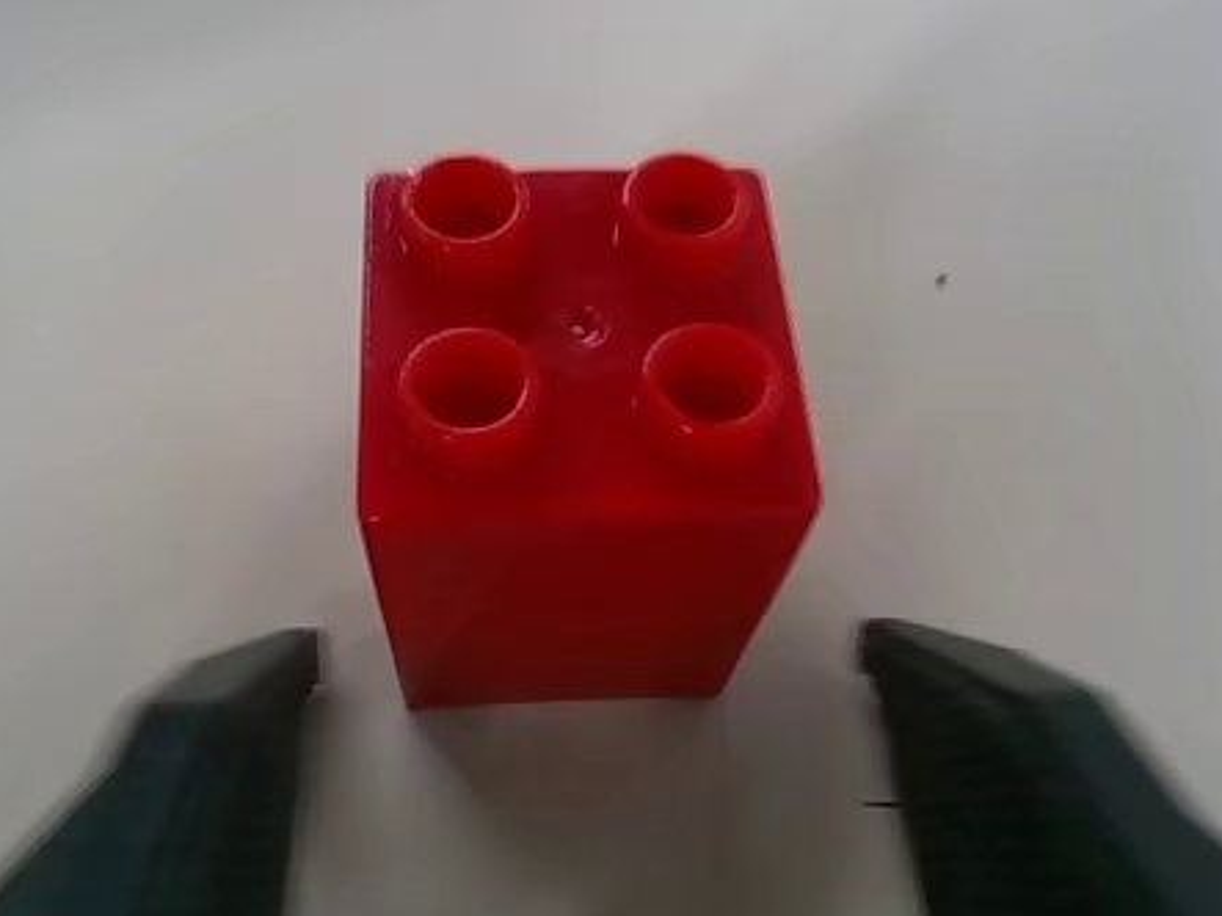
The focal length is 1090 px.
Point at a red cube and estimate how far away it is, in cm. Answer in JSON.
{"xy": [588, 462], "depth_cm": 8.3}
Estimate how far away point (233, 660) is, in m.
0.097
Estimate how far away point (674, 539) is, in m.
0.084
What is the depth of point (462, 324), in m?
0.089
